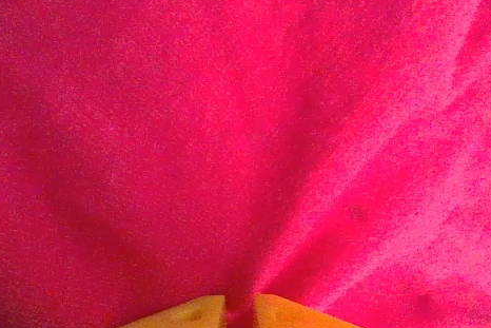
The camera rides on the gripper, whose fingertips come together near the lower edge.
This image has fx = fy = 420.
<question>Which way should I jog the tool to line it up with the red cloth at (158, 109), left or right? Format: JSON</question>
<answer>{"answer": "left"}</answer>
